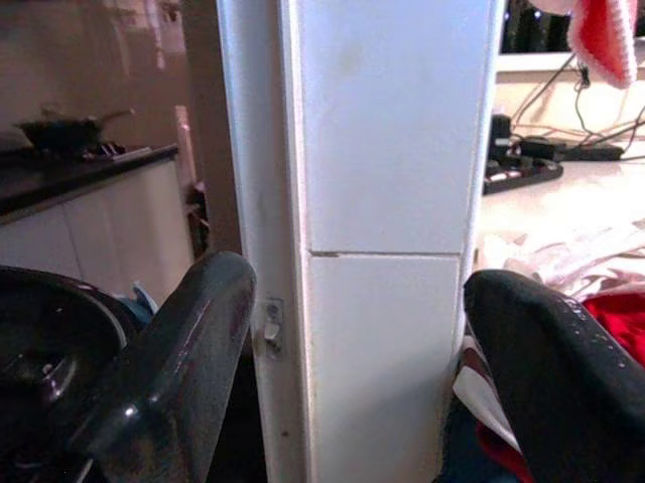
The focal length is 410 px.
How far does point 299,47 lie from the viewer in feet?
0.891

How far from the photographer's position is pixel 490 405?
321 mm

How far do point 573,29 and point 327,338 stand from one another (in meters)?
0.383

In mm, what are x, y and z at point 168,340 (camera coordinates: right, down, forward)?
(-25, 16, 65)

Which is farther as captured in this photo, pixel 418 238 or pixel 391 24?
pixel 418 238

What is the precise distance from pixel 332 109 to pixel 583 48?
0.294 m

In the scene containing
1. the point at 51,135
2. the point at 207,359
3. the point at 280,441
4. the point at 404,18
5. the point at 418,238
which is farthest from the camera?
the point at 51,135

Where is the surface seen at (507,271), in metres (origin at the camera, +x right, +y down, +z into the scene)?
(0.042, 0.007, 0.095)

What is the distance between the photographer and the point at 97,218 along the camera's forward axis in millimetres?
940

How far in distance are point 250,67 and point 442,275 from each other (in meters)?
0.217

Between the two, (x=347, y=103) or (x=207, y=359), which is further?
(x=347, y=103)

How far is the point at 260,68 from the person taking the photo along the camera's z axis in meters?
0.275

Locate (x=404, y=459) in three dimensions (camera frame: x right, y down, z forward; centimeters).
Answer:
(8.0, 22.4, 41.7)

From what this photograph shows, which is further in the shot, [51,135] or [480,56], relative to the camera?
[51,135]

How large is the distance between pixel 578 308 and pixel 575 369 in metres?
0.016

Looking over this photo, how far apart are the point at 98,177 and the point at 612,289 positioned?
97.8 centimetres

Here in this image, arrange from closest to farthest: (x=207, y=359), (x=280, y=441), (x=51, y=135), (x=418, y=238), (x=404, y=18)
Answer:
(x=207, y=359)
(x=404, y=18)
(x=418, y=238)
(x=280, y=441)
(x=51, y=135)

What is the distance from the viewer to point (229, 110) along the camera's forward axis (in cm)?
29.7

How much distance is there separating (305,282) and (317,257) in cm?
2.4

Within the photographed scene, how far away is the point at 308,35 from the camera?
27.0cm

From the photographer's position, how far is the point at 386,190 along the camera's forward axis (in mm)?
312

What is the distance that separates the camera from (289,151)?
0.298 metres

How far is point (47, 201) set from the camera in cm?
83.7
